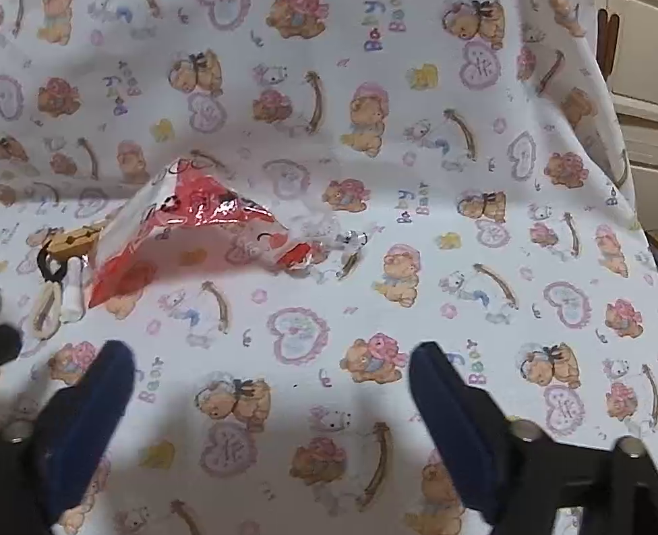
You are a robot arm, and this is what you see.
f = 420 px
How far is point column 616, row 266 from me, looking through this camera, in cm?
24.3cm
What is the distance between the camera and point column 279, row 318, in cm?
22.3cm
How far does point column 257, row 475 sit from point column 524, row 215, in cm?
24.3cm
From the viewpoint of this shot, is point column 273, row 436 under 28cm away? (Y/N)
Y
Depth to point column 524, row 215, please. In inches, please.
10.9in
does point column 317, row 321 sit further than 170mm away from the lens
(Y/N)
Y
